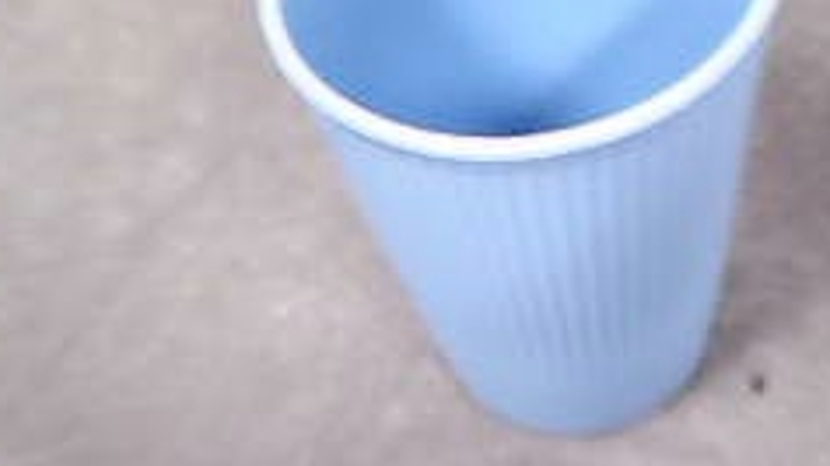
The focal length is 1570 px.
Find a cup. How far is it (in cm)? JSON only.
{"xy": [534, 96], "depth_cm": 30.8}
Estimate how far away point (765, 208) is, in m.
0.342
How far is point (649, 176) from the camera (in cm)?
23.8
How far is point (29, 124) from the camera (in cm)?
38.1
